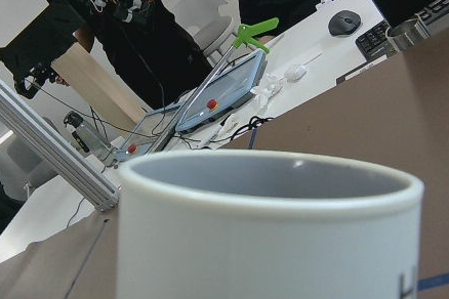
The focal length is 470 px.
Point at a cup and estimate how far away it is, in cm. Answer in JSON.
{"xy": [243, 242], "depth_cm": 10.3}
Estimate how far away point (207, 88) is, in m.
1.50
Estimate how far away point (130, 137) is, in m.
1.69
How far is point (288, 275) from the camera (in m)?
0.10
